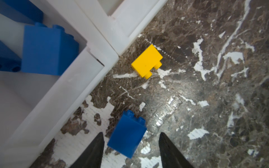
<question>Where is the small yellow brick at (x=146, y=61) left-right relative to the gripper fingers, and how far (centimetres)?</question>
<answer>Right 1.9 centimetres</answer>
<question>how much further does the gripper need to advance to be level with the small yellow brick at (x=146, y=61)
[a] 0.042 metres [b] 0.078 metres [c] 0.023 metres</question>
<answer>[a]</answer>
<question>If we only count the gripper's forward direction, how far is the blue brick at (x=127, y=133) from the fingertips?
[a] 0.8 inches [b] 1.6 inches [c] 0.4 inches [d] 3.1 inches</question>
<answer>[c]</answer>
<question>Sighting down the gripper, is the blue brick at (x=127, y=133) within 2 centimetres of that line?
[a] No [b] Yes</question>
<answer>[b]</answer>
